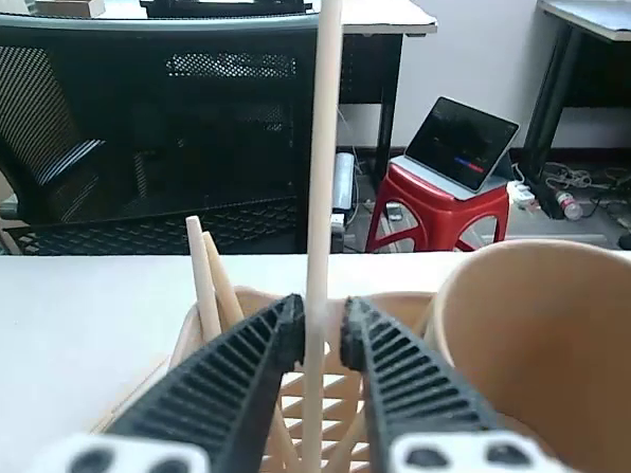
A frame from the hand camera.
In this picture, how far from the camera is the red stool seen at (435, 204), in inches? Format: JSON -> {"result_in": 44.4}
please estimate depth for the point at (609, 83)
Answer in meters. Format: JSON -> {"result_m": 1.792}
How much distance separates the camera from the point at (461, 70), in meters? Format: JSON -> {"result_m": 1.943}
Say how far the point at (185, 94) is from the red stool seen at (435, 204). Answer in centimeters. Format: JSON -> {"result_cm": 78.4}
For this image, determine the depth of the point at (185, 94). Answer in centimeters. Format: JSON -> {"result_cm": 46.3}
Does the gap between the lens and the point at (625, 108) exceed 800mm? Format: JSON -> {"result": true}
